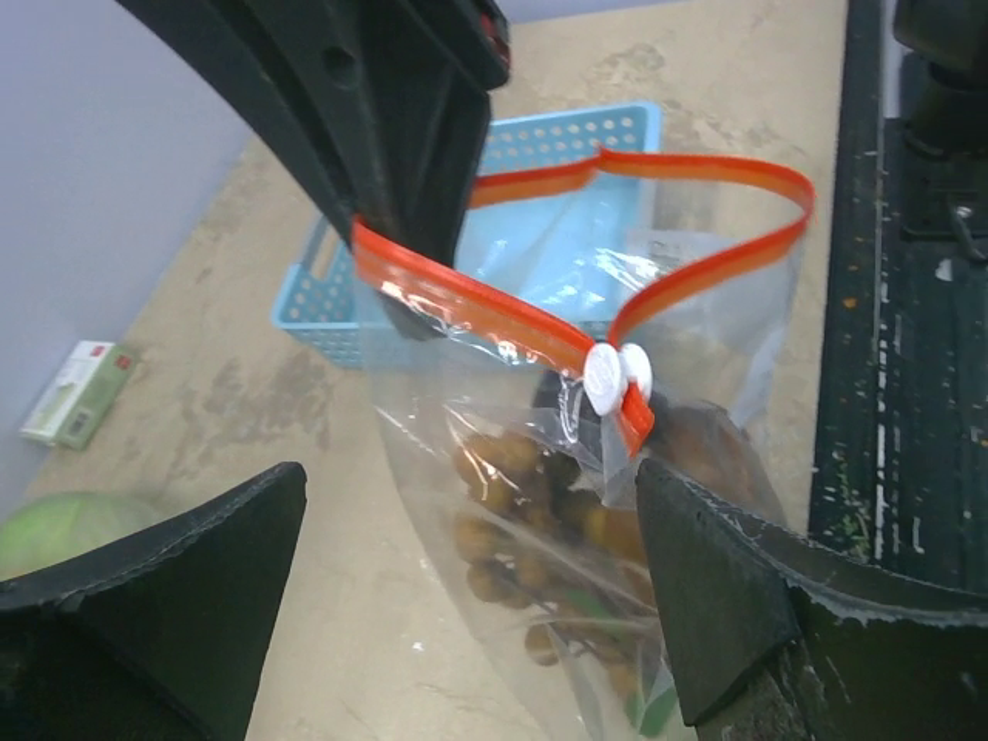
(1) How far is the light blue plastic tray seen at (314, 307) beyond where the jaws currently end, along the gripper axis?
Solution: Approx. 30.9 cm.
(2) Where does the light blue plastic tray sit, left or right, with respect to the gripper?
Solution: Left, judging by the image.
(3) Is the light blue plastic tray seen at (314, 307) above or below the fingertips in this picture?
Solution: In the picture, the light blue plastic tray seen at (314, 307) is above the fingertips.
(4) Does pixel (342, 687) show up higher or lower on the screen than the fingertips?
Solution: Pixel (342, 687) is lower in the picture.
